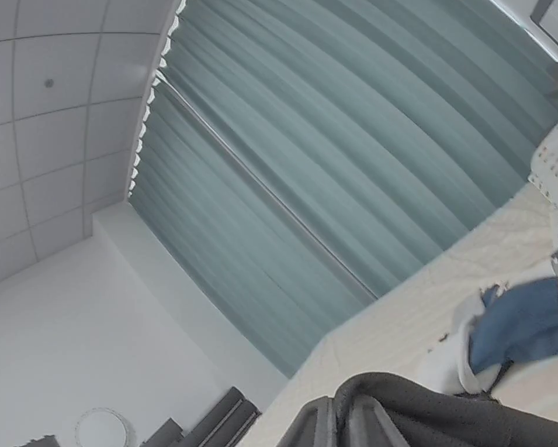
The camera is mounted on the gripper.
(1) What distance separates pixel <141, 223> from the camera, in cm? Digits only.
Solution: 344.1
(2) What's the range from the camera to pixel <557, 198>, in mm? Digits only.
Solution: 518
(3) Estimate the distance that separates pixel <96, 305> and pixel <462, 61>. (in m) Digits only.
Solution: 3.723
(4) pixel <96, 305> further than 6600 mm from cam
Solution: No
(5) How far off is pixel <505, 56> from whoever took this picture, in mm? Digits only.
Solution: 1076
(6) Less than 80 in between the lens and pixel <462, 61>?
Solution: Yes
